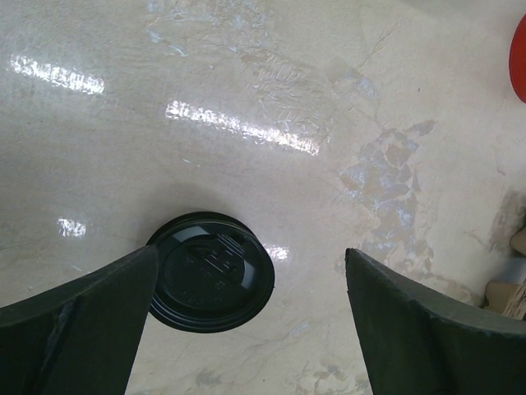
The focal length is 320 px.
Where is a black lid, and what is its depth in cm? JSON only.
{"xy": [216, 271], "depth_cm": 23.5}
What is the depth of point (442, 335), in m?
0.068
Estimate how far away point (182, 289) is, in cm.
23.6
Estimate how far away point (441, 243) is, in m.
0.349
